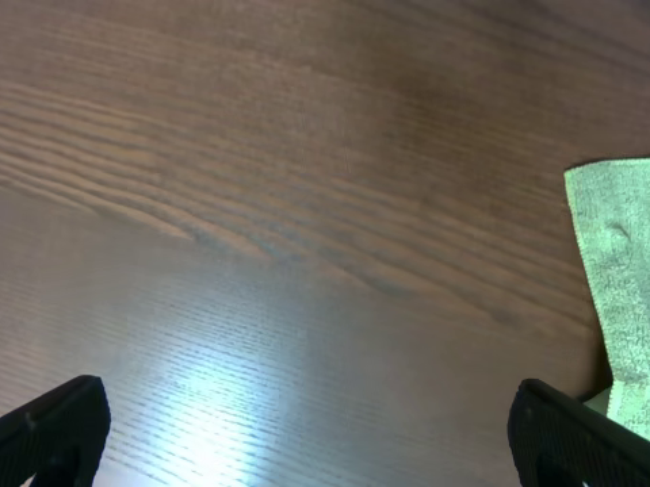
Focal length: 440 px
Depth-wise, pixel (68, 218) exceeds pixel (80, 426) by 23.4 centimetres.
Between pixel (15, 432) and pixel (423, 117), the object deeper in the scene is pixel (423, 117).
Between pixel (374, 186) and pixel (423, 117), the distance is 6.0 centimetres.
The actual distance between pixel (68, 218) and pixel (225, 376) is close to 16.6 centimetres.
From the lens, pixel (480, 361) is about 31.7 centimetres away.
Pixel (225, 376) lies at roughly 31.7 centimetres from the camera.
In camera coordinates, pixel (374, 186) has a depth of 31.6 centimetres.
The estimated distance from pixel (15, 432) to pixel (80, 426) is 1.9 centimetres.
